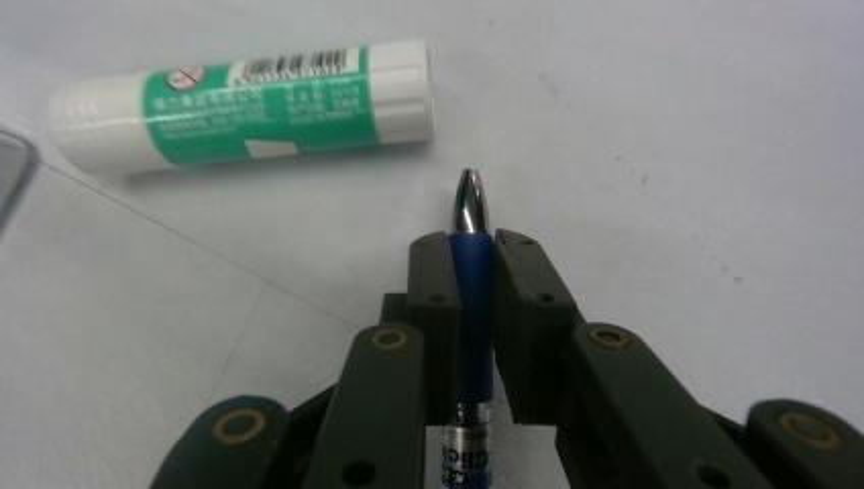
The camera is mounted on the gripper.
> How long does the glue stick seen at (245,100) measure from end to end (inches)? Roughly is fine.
About 4 inches
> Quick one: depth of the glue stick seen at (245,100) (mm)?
About 108 millimeters
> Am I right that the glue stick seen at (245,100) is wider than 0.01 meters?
Yes
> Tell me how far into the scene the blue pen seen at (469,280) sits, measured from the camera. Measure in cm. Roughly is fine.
About 9 centimeters
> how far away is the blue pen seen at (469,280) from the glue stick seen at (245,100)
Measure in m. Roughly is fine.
About 0.07 meters
